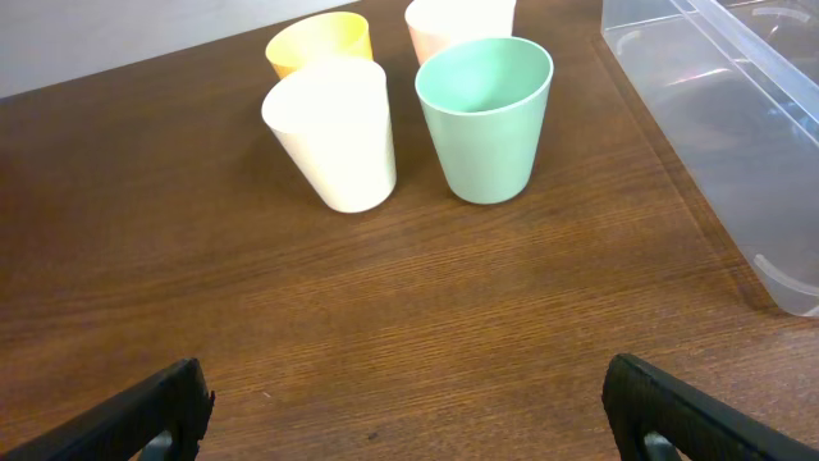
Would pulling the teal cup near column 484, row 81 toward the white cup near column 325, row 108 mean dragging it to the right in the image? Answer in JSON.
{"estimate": "no"}
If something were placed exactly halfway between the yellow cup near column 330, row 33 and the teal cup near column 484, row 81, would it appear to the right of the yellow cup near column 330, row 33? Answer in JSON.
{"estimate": "yes"}
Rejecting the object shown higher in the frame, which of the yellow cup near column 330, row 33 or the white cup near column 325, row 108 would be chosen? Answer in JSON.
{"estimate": "the white cup"}
